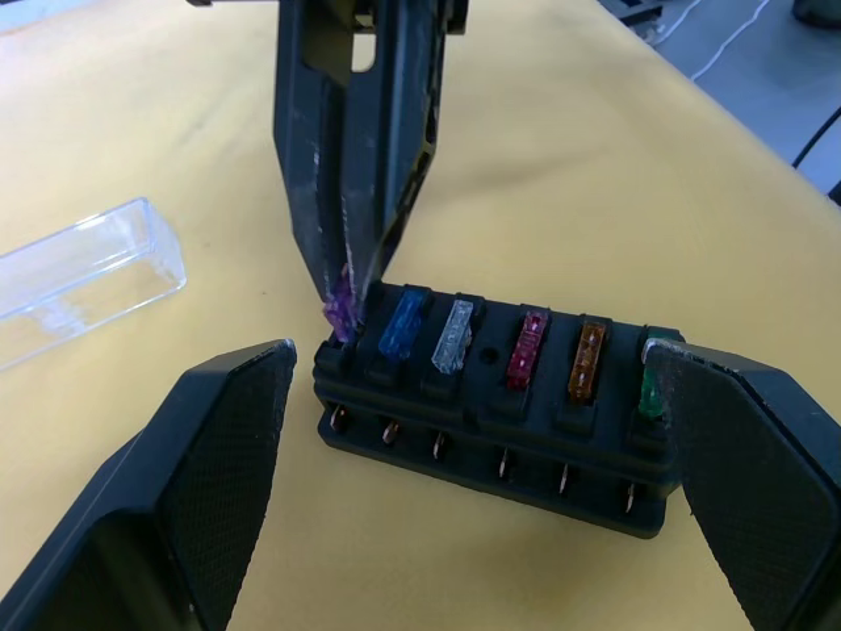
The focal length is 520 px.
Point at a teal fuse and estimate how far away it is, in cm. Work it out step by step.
Pixel: (401, 331)
Edges: (388, 359), (422, 290)
Span in the image = √((422 - 388)² + (359 - 290)²) = 77 px
Actual span ≈ 2.1 cm
Distance from the camera = focal length · actual span / span in the image = 520 · 2.1 / 77 = 14.2 cm
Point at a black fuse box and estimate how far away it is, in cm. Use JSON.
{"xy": [591, 460], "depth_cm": 11.7}
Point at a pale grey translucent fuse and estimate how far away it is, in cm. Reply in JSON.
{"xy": [448, 358], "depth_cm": 12.9}
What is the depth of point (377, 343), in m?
0.137
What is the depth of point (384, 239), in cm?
11.6
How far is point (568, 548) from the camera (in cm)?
12.4
